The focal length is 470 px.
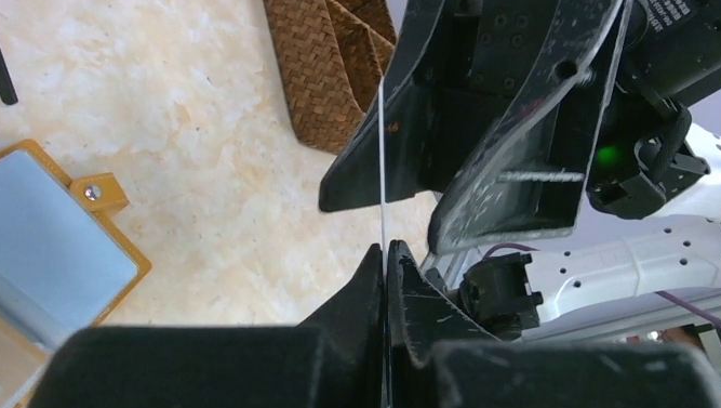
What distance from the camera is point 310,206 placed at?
1.609ft

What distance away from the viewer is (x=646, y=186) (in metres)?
0.275

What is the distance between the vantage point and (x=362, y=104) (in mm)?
607

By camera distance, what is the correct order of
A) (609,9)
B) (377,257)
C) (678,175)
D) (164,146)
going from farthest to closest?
(164,146) > (678,175) > (609,9) > (377,257)

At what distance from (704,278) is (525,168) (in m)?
0.384

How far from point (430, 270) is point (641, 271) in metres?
0.262

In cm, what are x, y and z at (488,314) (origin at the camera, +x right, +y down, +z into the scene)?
(13.7, 11.8, 49.7)

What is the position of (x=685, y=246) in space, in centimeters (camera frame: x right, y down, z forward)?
(32.2, 4.2, 44.1)

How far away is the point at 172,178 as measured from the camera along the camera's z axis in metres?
0.359

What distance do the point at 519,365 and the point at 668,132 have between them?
0.296m

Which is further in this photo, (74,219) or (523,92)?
(74,219)

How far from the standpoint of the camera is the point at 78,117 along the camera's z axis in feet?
1.031

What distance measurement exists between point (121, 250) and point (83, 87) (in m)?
0.120

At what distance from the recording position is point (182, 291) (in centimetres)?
33.2

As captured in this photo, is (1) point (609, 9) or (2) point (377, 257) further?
(1) point (609, 9)

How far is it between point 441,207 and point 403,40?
0.093 meters

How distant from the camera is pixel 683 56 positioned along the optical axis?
0.217 metres

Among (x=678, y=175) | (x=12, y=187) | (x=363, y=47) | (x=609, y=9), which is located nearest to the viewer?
(x=609, y=9)

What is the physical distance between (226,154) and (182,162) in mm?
51

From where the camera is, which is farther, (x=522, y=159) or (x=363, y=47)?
(x=363, y=47)

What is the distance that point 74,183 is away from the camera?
0.925 ft

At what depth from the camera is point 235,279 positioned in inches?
14.75

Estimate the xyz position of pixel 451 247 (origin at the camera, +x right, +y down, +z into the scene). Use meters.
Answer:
(0.029, 0.014, 0.148)
